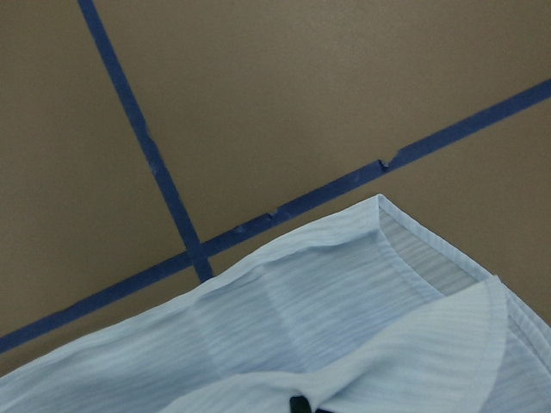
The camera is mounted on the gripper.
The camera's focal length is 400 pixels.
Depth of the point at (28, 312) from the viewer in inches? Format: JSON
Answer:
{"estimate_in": 10.3}
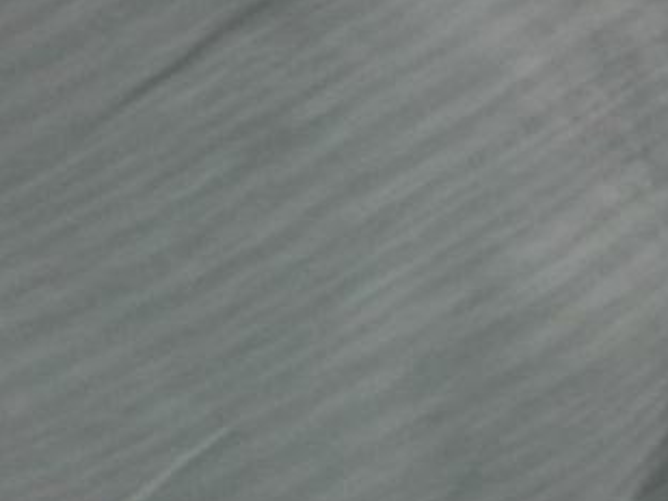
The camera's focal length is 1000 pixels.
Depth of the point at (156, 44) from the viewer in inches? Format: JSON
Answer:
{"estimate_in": 5.9}
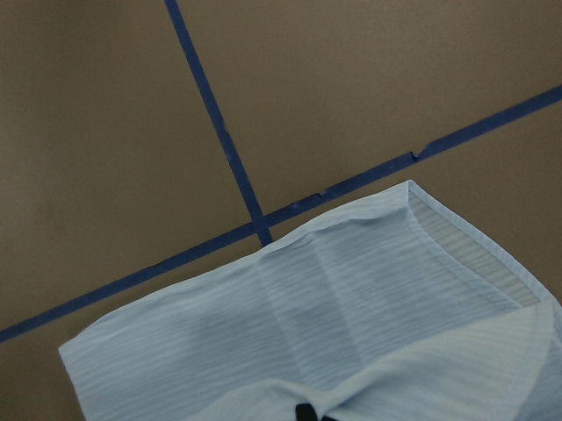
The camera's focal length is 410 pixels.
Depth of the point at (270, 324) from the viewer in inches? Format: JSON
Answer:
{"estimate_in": 12.0}
